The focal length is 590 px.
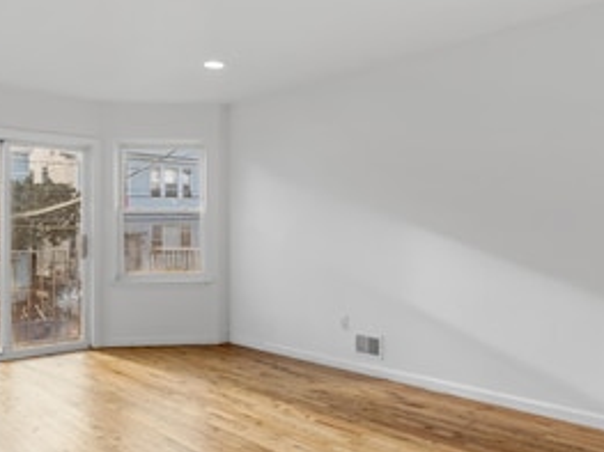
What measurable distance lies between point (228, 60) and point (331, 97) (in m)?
0.99

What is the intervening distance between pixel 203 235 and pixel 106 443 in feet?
10.6

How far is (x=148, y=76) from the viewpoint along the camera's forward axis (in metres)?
5.24

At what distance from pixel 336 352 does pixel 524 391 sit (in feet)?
5.94

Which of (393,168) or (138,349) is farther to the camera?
(138,349)

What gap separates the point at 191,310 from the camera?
630 centimetres

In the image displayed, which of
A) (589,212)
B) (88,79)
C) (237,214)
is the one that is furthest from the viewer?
(237,214)

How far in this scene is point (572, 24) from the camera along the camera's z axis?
361 cm

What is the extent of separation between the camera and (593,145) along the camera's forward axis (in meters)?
3.51

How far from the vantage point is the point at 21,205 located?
5817 mm

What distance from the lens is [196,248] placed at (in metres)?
6.41

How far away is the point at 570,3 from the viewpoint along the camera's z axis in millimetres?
3490

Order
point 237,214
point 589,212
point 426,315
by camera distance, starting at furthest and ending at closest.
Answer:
1. point 237,214
2. point 426,315
3. point 589,212

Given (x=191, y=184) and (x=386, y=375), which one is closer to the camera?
(x=386, y=375)

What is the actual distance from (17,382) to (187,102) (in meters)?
3.09

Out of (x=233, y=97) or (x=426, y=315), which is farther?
(x=233, y=97)

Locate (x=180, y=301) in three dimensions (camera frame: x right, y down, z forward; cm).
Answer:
(-126, 81, 629)

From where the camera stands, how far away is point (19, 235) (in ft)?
19.0

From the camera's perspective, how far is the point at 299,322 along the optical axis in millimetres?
5556

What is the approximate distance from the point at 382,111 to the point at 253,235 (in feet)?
6.51

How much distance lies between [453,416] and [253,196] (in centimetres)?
314

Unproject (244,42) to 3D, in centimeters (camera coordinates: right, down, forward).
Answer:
(-39, -131, 430)

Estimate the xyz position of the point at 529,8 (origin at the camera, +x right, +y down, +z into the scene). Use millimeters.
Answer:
(1393, -1323, 3572)
